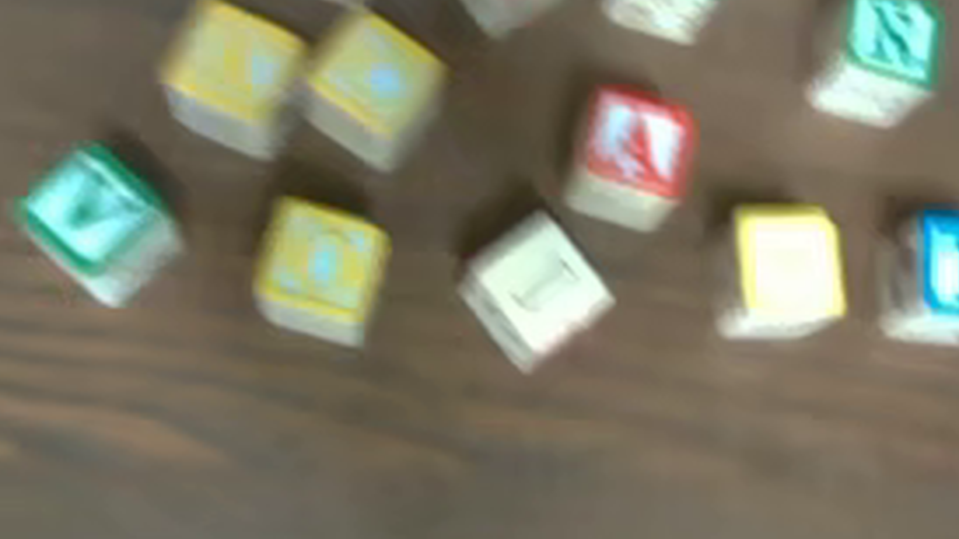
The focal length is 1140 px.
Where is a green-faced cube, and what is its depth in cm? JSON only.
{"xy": [92, 215], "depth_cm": 31.7}
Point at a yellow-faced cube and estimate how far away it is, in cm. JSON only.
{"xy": [239, 57], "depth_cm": 33.1}
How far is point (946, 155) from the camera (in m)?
0.388
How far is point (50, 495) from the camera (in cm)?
33.0
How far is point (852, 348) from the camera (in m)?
0.371
